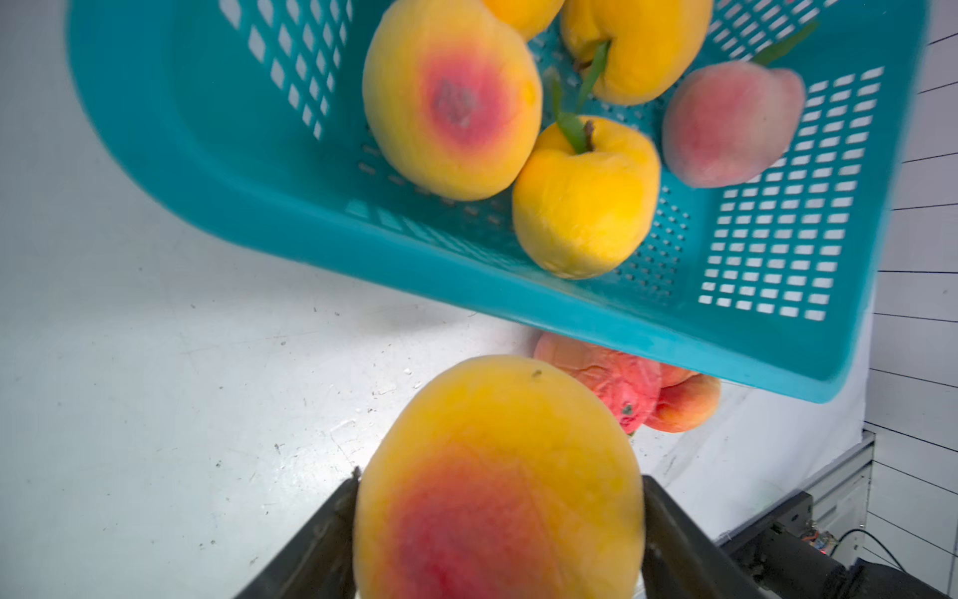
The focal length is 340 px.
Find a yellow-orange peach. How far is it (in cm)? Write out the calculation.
Pixel: (498, 411)
Endpoints: (363, 477), (641, 477)
Size in the image = 641 − 363 = 278 px
Physical size ≈ 6.4 cm
Depth = focal length × physical size ÷ size in the image = 340 × 6.4 ÷ 278 = 7.8 cm
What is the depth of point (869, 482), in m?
0.516
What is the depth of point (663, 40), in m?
0.174
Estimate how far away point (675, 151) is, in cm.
23.1
